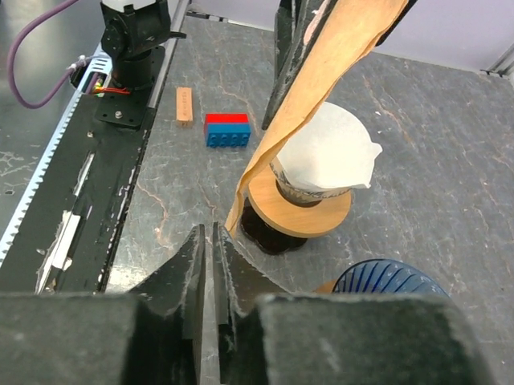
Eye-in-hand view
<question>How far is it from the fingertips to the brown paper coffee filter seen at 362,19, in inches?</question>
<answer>3.8</answer>
